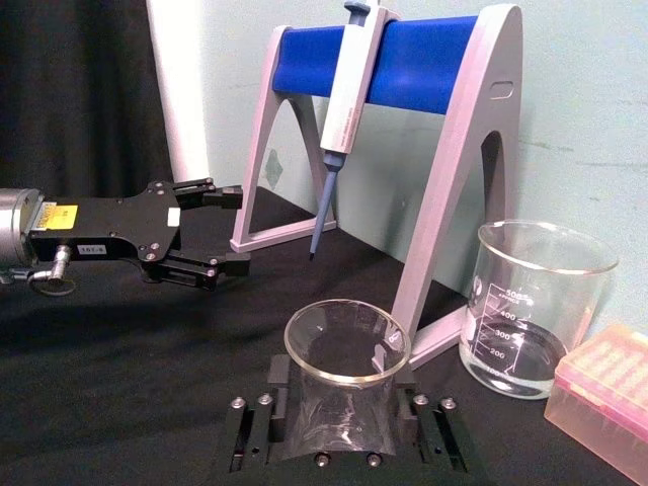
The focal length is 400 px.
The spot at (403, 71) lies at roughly 31.9 centimeters from the camera.
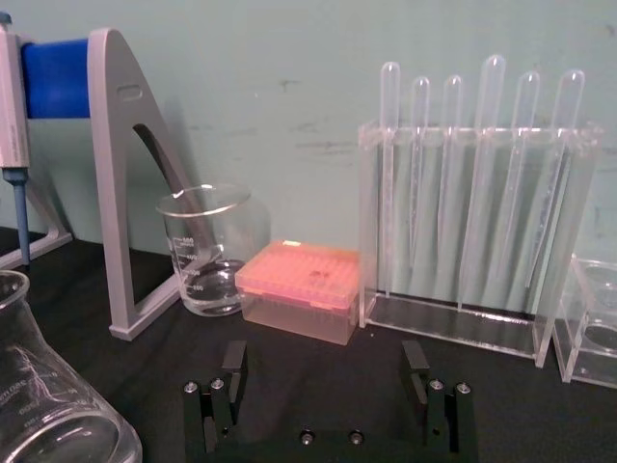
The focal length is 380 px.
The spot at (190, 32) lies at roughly 38.2 centimeters from the camera.
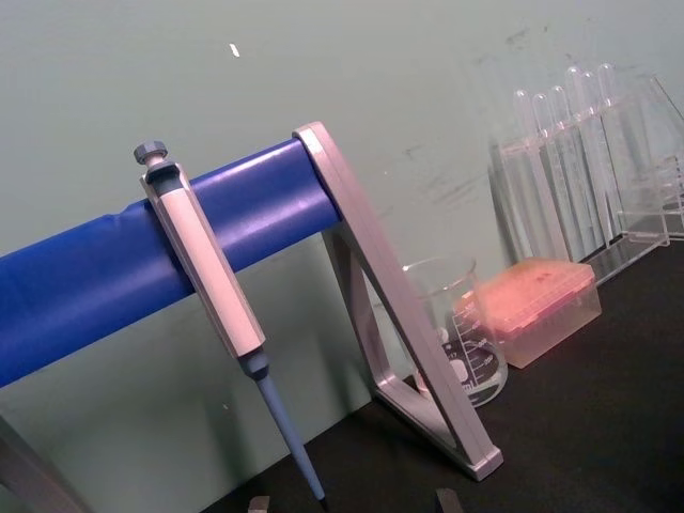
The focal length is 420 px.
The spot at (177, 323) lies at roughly 42.8 centimeters from the camera.
